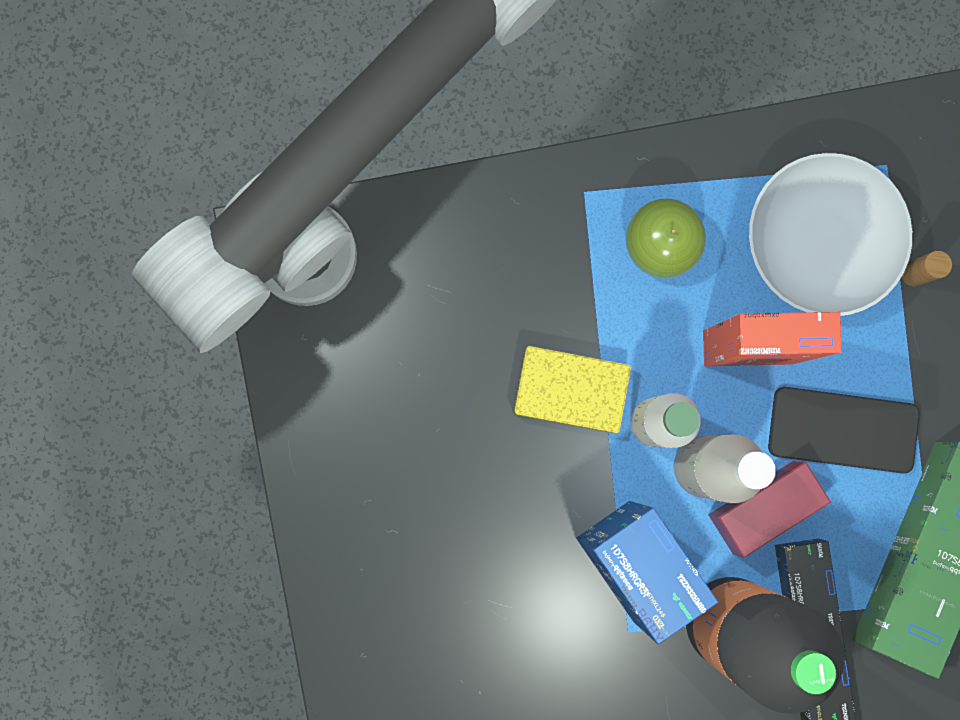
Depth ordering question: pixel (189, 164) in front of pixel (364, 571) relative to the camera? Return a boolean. False
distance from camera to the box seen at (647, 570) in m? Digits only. 1.21
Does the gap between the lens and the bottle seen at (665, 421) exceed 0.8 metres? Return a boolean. True
